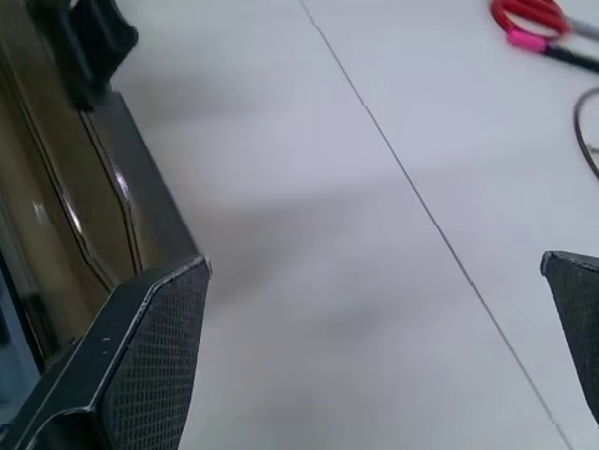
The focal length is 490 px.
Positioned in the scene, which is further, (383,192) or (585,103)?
(585,103)

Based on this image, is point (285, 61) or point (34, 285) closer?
point (34, 285)

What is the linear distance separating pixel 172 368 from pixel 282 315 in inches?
6.83

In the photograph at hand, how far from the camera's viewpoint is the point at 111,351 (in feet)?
0.210

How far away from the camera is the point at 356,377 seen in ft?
0.815

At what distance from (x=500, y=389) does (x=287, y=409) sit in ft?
0.433

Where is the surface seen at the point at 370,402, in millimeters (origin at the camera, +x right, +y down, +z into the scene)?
(36, 90, 244)

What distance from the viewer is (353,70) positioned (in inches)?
14.92

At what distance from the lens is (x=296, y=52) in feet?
1.201

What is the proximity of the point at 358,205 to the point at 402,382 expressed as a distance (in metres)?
0.111

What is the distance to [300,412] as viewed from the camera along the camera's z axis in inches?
8.97

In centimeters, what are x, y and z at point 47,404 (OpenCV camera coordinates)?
(-3.0, 2.1, 5.8)

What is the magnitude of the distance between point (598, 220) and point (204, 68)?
326 millimetres

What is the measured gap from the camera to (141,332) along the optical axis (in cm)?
6.9

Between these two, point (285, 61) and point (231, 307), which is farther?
point (285, 61)

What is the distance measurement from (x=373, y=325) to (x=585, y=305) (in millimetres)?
188

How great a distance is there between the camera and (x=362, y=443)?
23.2cm

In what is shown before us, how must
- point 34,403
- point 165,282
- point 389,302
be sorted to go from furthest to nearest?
point 389,302, point 165,282, point 34,403

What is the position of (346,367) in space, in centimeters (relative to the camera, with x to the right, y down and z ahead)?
(2.4, 7.4, 25.0)

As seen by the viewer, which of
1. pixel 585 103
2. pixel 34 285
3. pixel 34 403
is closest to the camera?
pixel 34 403

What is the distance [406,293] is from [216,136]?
148 mm

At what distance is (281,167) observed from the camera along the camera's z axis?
0.998ft

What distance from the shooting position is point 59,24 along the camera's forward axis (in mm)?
166
